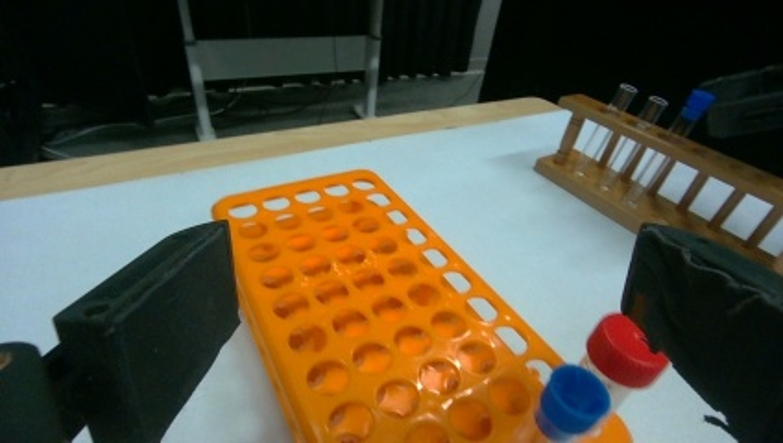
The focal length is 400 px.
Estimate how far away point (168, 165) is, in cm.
41.5
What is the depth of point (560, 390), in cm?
11.1
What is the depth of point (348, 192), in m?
0.291
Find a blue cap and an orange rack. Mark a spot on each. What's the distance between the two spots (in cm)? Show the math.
Blue cap: pixel (575, 403), depth ≈ 10.9 cm
Orange rack: pixel (407, 360), depth ≈ 18.6 cm
Gap in the image plane ≈ 4.6 cm
Depth gap = 18.6 - 10.9 = 7.7 cm
Straight-line distance = √(gap in the image plane² + depth gap²) = √(4.6² + 7.7²) = 9.0 cm
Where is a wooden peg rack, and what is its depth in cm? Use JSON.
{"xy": [752, 181], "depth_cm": 29.7}
